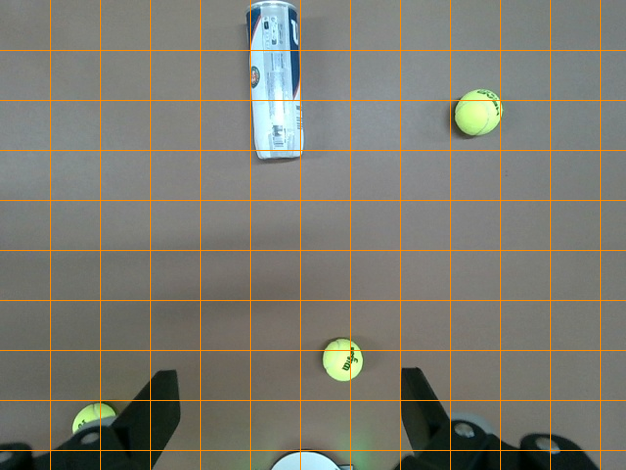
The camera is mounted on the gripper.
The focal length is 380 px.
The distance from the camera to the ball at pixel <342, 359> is 626 mm.
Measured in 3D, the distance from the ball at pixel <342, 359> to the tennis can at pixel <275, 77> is 450 mm.
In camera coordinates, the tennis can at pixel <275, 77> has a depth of 536 mm.
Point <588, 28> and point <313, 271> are 574 mm apart.
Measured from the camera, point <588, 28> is 577 mm away.
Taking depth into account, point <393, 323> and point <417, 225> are 178 mm apart.
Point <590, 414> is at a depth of 698 mm.
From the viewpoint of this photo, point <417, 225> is 638 mm away.
